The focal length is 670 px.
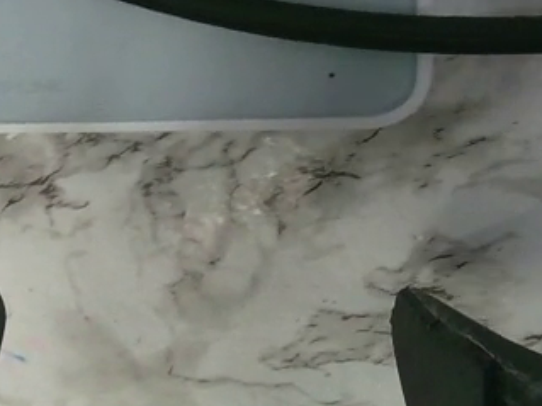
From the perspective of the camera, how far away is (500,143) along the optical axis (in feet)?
0.474

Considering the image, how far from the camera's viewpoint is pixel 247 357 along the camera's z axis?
19.0 cm

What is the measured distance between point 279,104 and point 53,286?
10.5 cm

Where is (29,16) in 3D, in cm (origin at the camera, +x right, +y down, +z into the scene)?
(-4.9, -3.8, 13.2)

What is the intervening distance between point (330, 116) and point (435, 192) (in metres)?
0.039

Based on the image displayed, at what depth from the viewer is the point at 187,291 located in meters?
0.185

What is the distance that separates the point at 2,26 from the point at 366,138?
0.082 m

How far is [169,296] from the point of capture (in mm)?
187

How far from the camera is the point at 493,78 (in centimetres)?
13.9

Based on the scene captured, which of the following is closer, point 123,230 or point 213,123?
point 213,123

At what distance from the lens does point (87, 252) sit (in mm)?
187

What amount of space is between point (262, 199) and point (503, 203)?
0.181 feet

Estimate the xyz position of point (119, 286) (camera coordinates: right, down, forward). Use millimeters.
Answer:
(-44, 24, 190)

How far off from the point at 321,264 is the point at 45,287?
8.7 cm

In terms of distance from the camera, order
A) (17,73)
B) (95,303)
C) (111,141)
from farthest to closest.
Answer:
1. (95,303)
2. (111,141)
3. (17,73)

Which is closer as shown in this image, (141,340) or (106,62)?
(106,62)

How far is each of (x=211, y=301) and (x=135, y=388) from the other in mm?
48

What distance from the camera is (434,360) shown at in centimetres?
12.3

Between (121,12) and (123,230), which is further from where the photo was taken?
(123,230)

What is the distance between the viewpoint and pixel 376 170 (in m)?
0.154

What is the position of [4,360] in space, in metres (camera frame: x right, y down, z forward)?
(-0.091, 0.054, 0.219)

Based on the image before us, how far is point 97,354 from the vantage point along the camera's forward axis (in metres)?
0.206

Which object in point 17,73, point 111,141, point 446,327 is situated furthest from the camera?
point 111,141
